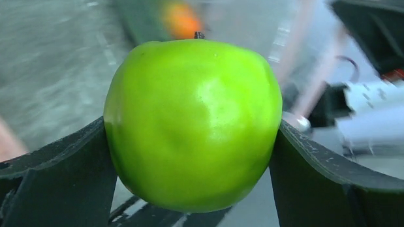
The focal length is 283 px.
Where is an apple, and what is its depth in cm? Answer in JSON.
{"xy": [192, 123], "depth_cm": 9.6}
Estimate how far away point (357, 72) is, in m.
0.796
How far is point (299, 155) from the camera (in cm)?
9.3
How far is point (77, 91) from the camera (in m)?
0.343
